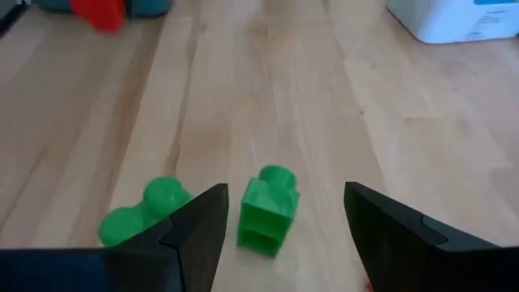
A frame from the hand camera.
For the block @ 271,197, the width is 3 centimeters.
